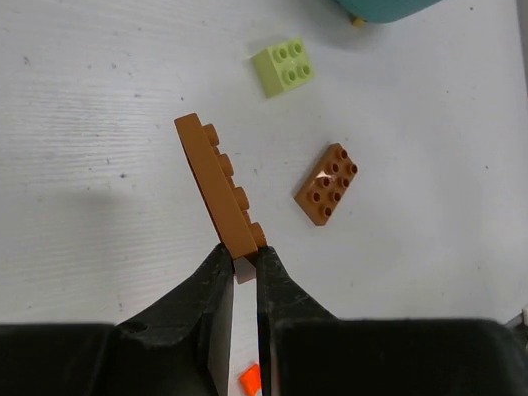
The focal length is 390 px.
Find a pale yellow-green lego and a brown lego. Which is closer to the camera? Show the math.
Pale yellow-green lego: at (282, 65), depth ≈ 27.4 cm
Brown lego: at (327, 184), depth ≈ 30.5 cm
Depths: 27.4 < 30.5
Closer: pale yellow-green lego
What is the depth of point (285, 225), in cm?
29.0
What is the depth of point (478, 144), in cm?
49.0
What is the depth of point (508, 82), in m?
0.56
